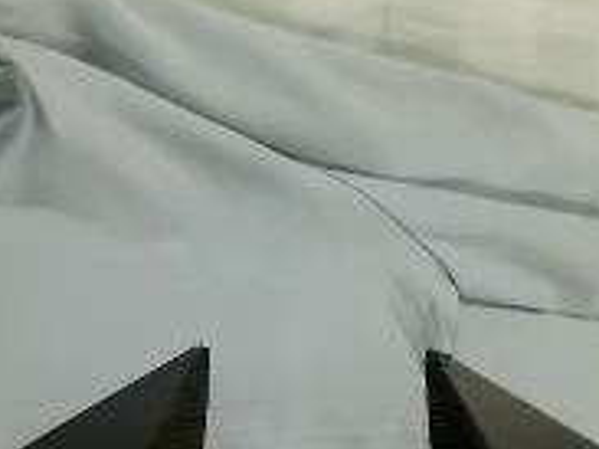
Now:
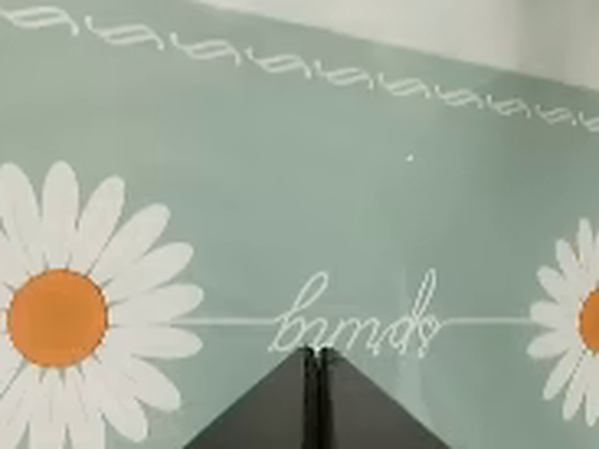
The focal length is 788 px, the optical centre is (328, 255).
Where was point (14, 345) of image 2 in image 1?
out of view
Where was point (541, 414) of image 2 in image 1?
out of view
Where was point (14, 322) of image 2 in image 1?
out of view
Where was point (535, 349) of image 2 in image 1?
out of view
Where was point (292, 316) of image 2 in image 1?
out of view
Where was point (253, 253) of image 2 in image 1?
out of view
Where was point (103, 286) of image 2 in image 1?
out of view
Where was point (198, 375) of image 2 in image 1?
out of view
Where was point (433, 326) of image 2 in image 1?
out of view
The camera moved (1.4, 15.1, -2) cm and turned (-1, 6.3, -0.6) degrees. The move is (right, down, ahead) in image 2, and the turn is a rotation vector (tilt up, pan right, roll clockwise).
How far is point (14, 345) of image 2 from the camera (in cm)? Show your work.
In image 1: out of view, so can't triangulate
Depth ≈ 30.0 cm
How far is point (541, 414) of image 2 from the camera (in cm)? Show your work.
In image 1: out of view, so can't triangulate
Depth ≈ 44.8 cm
